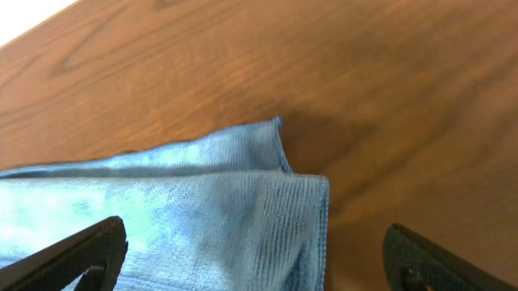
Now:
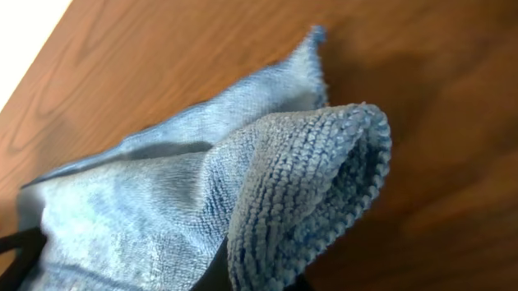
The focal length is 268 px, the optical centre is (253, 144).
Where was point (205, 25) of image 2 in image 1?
[191, 84]
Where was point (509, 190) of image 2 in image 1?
[351, 218]
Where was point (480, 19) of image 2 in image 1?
[350, 131]
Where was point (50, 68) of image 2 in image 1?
[10, 71]
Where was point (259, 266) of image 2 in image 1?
on the gripper
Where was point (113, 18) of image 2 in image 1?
[101, 49]
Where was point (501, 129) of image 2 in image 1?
[352, 187]
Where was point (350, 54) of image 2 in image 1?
[287, 132]
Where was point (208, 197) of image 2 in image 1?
[183, 209]
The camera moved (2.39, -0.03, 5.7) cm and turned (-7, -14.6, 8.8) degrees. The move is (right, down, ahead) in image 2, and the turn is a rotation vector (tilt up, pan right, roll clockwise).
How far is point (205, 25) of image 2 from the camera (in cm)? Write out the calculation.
Same point in image 1: (191, 84)
Lens distortion: small
With the camera's turn undone = (191, 84) rotated by (7, 14.6, -8.8) degrees = (248, 56)
Parallax in x = 248 - 205 = 43 px
Pixels from centre = 248 - 253 = -5 px
Depth = (focal length · move right - pixels from centre · move ahead) / parallax = (268 · 2.39 - (-5) · 5.7) / 43 = (640.52 - (-28.5)) / 43 = 669.02 / 43 = 15.6 cm
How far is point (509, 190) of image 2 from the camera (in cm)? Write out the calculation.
Same point in image 1: (351, 218)
Lens distortion: small
With the camera's turn undone = (351, 218) rotated by (7, 14.6, -8.8) degrees = (444, 169)
Parallax in x = 444 - 509 = -65 px
Pixels from centre = 444 - 253 = 191 px
Depth = (focal length · move right - pixels from centre · move ahead) / parallax = (268 · 2.39 - 191 · 5.7) / (-65) = (640.52 - 1088.7) / (-65) = -448.18 / (-65) = 6.9 cm
